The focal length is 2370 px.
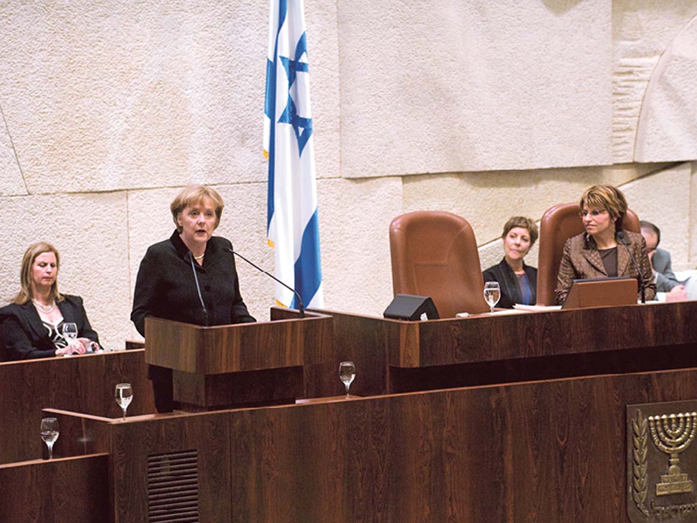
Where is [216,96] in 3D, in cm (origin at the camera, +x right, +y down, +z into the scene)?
(-72, -90, 1288)

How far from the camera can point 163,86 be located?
1259 centimetres

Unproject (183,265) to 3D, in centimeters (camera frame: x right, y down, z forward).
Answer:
(-57, 1, 818)

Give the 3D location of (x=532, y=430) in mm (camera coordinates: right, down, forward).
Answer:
(641, 589, 8226)

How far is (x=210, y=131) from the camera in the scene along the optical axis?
1288cm

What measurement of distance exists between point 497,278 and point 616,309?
4177 millimetres

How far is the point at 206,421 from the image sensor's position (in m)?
7.30

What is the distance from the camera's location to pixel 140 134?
12493 millimetres

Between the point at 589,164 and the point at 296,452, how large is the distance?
7.75 metres

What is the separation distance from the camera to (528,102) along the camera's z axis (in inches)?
576

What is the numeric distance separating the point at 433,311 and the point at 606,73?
6867 mm

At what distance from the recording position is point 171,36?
41.3 feet

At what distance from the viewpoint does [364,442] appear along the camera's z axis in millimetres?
7769

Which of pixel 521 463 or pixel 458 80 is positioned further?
pixel 458 80

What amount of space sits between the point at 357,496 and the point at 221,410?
598 mm

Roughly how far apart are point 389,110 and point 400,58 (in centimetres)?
31

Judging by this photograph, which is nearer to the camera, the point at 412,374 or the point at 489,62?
the point at 412,374

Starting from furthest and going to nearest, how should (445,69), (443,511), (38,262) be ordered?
(445,69) > (38,262) > (443,511)

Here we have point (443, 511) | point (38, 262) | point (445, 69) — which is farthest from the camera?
point (445, 69)

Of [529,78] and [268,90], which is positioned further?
[529,78]

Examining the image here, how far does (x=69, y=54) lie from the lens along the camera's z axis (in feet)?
39.7

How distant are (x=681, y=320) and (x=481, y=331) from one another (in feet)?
3.18

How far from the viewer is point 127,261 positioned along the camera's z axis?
492 inches
